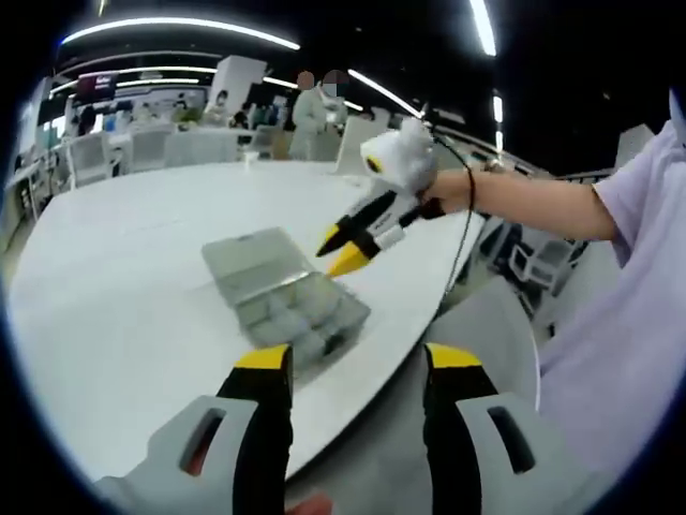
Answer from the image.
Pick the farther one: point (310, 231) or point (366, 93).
point (366, 93)
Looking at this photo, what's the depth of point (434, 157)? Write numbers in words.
twenty-three centimetres
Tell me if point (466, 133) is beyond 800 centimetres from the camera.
nope
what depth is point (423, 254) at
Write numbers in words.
sixty-seven centimetres
